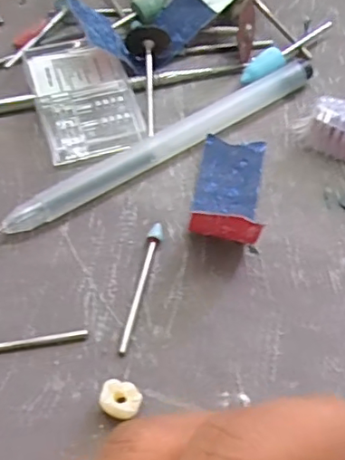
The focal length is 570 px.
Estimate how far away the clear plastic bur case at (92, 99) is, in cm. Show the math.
Opposite edges: (67, 49), (96, 157)
True span ≈ 3.9 cm
Span in the image = √((96 − 67)² + (157 − 49)²) = 112 px
Depth = focal length × true span ÷ span in the image = 570 × 3.9 ÷ 112 = 19.8 cm
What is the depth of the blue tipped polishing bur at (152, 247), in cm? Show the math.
Opposite edges: (159, 222), (117, 353)
True span ≈ 4.0 cm
Span in the image = √((159 − 117)² + (353 − 222)²) = 138 px
Depth = focal length × true span ÷ span in the image = 570 × 4.0 ÷ 138 = 16.5 cm
